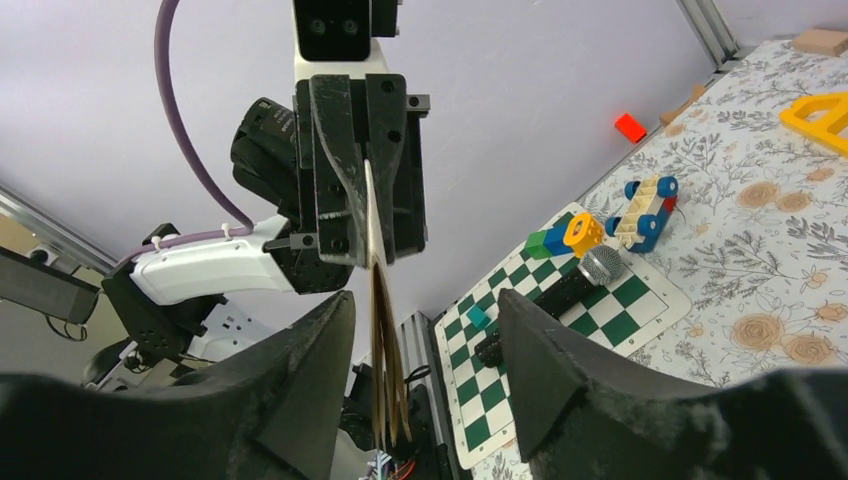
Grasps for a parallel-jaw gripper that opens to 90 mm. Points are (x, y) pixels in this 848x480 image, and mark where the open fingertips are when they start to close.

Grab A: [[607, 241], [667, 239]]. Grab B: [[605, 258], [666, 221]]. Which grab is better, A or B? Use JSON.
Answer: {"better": "A", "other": "blocked"}

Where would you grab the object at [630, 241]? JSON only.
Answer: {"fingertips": [[625, 204], [680, 207]]}

